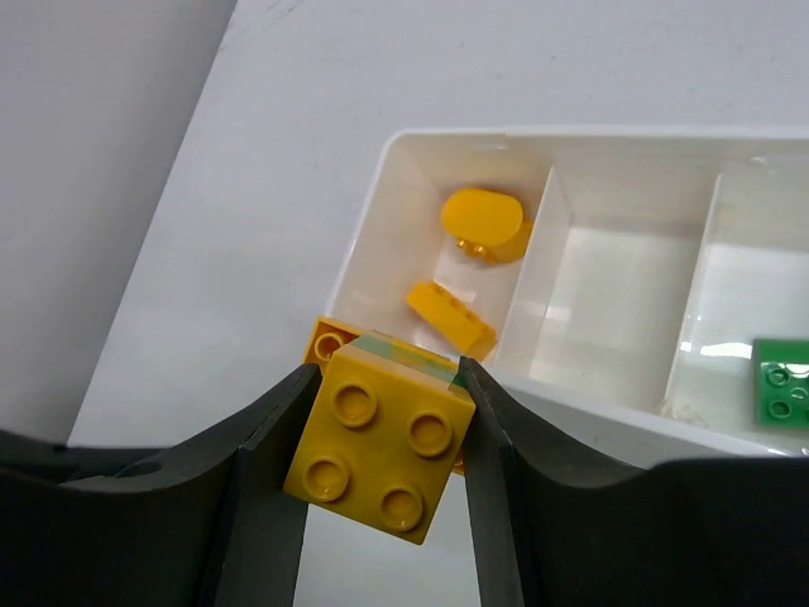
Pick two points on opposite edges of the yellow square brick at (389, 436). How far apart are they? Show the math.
True size ≈ 3.1 cm
Endpoints: (311, 409), (456, 460)
Size in pixels = √((456 − 311)² + (460 − 409)²) = 154 px
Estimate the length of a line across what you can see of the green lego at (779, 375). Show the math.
True size ≈ 4.5 cm
Endpoints: (779, 339), (779, 428)
Size in pixels = 428 − 339 = 89 px
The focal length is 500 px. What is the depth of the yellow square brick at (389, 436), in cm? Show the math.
Depth = focal length × true size ÷ size in pixels = 500 × 3.1 ÷ 154 = 10.1 cm
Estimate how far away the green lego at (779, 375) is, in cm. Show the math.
Depth = focal length × true size ÷ size in pixels = 500 × 4.5 ÷ 89 = 25.3 cm
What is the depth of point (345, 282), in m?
0.316
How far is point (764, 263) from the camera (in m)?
0.281
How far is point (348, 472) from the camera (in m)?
0.099
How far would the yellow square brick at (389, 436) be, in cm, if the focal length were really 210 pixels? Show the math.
Depth = focal length × true size ÷ size in pixels = 210 × 3.1 ÷ 154 = 4.2 cm
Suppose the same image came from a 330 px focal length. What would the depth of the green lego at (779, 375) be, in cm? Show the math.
Depth = focal length × true size ÷ size in pixels = 330 × 4.5 ÷ 89 = 16.7 cm
